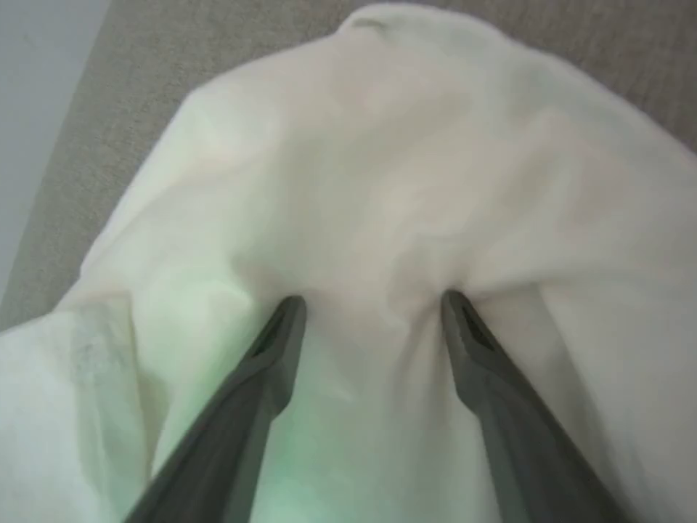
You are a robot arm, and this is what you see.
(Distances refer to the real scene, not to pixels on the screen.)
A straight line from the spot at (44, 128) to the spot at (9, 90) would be 3.8 cm long.
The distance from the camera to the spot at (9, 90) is 30.1 cm.
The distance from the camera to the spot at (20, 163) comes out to 33.1 cm.
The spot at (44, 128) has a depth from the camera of 33.1 cm.
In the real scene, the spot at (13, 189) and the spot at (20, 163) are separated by 2.6 cm, point to point.
